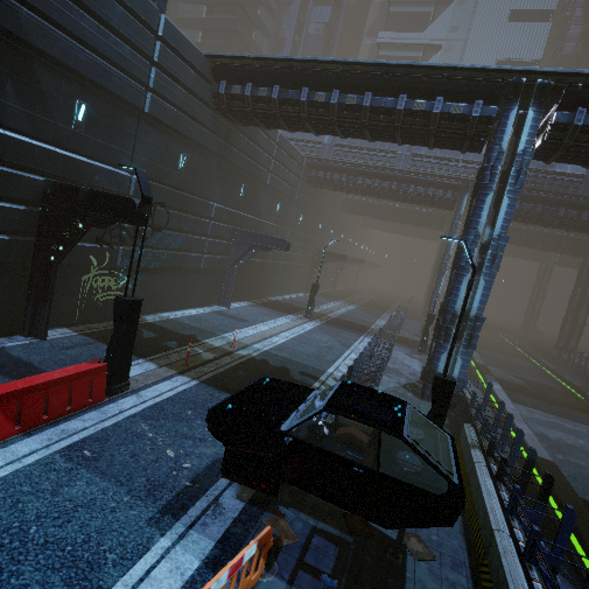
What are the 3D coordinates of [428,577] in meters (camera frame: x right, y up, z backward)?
(2.13, -4.53, -6.18)

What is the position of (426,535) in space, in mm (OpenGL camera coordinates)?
(2432, -4473, -7150)

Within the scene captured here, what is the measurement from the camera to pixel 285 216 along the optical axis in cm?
3009

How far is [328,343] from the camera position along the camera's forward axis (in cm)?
2019

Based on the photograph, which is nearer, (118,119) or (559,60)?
(118,119)

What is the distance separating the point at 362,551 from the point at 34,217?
39.5 feet

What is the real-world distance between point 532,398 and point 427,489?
2250 cm

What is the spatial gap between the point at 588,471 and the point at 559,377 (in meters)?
18.5

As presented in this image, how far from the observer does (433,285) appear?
42486 mm

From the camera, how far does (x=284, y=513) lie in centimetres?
676

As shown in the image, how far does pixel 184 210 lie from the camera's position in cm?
1760

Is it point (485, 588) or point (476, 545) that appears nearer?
point (485, 588)

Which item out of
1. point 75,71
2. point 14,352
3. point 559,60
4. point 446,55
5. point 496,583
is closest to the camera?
point 496,583

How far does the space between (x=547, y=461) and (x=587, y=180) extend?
2044cm

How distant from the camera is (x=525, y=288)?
257 feet

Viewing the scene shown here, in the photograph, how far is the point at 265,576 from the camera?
17.8 feet

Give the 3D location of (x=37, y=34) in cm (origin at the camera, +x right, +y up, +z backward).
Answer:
(-696, 705, -968)

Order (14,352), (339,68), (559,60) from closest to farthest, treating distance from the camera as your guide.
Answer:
1. (14,352)
2. (339,68)
3. (559,60)

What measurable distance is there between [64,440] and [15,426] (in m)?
0.90

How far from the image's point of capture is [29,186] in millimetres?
10559

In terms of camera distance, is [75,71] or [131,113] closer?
[75,71]

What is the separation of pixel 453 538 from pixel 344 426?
282 centimetres

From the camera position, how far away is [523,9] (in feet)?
155
